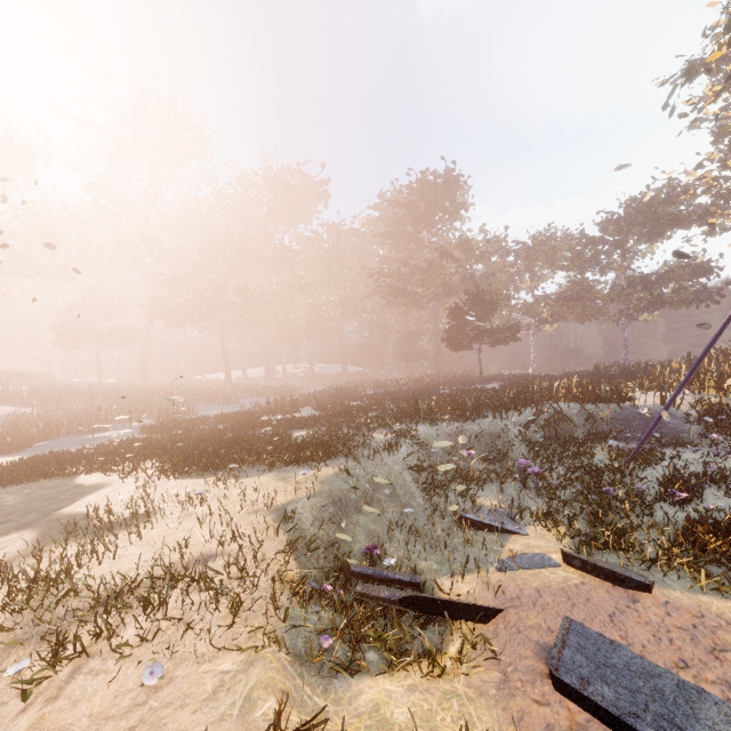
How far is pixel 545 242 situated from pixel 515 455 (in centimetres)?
4961

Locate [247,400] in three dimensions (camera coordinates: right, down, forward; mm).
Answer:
(-13241, 3902, 40938)

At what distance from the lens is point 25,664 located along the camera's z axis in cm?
404

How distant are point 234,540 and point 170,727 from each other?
2619 millimetres

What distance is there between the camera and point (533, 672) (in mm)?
4078

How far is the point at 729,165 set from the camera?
98.2ft

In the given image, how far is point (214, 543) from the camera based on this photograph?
6188 mm

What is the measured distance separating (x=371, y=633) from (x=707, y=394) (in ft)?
60.4

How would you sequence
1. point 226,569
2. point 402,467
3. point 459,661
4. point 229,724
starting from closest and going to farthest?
point 229,724 < point 459,661 < point 226,569 < point 402,467

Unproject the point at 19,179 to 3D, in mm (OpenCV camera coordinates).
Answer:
(-38078, -20455, 40281)

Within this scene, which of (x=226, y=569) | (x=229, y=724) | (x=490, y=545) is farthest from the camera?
(x=490, y=545)

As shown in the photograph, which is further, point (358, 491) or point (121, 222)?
point (121, 222)

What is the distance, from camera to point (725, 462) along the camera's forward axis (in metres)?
10.3

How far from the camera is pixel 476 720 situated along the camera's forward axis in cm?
360

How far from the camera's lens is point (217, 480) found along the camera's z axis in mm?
9062

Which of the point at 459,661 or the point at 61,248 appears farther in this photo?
the point at 61,248

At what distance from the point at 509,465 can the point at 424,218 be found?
41384 mm

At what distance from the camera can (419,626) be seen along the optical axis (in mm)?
4895

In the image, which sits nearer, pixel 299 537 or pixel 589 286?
pixel 299 537

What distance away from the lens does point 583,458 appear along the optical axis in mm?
11797

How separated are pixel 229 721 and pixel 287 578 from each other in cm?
192

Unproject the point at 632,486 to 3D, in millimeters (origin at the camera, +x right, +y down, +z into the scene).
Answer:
(6356, 2872, 8711)

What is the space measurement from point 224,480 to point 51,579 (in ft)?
13.0
